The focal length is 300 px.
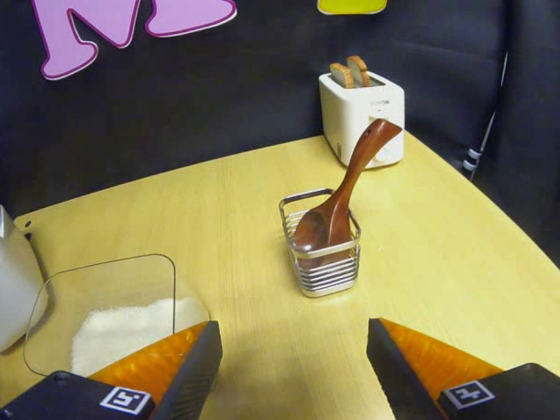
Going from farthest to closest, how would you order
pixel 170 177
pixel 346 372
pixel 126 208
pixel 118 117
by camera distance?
pixel 170 177 → pixel 126 208 → pixel 118 117 → pixel 346 372

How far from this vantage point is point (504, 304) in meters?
0.27

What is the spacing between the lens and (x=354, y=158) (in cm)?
29.1

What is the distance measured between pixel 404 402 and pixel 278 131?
63.9cm

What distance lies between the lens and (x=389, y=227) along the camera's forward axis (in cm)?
41.8

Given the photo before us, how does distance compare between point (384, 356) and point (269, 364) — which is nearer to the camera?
point (384, 356)

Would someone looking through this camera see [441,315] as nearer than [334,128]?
Yes

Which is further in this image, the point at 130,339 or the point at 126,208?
the point at 126,208

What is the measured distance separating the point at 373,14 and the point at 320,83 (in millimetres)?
221

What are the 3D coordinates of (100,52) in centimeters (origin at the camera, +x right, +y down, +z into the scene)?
(-30.3, -29.6, 35.8)

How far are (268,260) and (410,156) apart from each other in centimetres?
38.5

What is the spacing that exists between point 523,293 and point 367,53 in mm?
598

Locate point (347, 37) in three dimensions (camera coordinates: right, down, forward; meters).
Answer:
(0.140, -0.405, 0.502)

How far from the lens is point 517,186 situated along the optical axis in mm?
553

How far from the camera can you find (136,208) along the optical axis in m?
0.56

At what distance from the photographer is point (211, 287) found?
381mm

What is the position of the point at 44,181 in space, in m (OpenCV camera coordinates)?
(-0.559, -0.073, 0.531)

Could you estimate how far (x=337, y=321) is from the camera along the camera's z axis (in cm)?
31.3

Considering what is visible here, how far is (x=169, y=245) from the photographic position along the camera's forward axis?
0.46m

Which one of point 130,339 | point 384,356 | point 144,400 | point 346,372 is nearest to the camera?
point 144,400

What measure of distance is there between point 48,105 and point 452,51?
0.87 meters

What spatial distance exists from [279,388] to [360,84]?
581mm

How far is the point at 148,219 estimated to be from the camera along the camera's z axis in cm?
52.5
